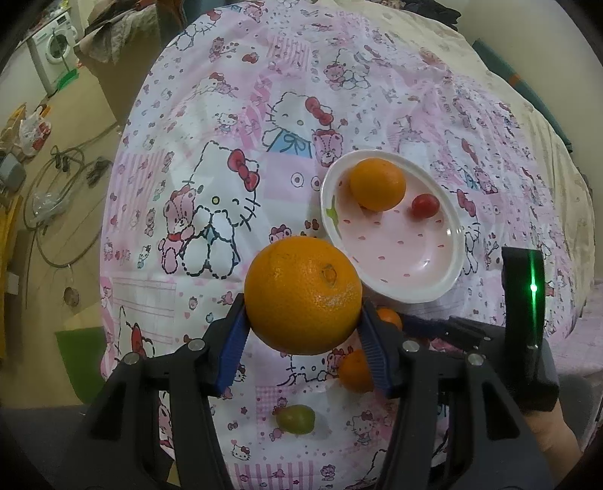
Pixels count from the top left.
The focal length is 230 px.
Question: Real size question: the big orange located at (302, 291) or the small red tomato located at (426, 204), which is bigger?
Answer: the big orange

Question: For the pink Hello Kitty cloth located at (245, 109) to reach the big orange located at (302, 291), which depth direction relative to the camera is needed: farther or closer?
Answer: closer

Question: Image question: is the small red tomato located at (426, 204) up or down from the pink Hello Kitty cloth located at (245, 109)?
Answer: down

Question: To reach the big orange located at (302, 291), does the small red tomato located at (426, 204) need to go left or right, judging by the image?
Answer: left

Question: Horizontally in the photo, is the path from the small red tomato located at (426, 204) to the pink Hello Kitty cloth located at (245, 109) to the right or to the left?
Answer: left

Question: For reaching the small red tomato located at (426, 204), does the big orange located at (302, 291) go up or down in the picture?
Answer: up

Question: Benchmarked against the small red tomato located at (426, 204), is the big orange located at (302, 291) farther or closer from the viewer's standpoint?
Answer: closer

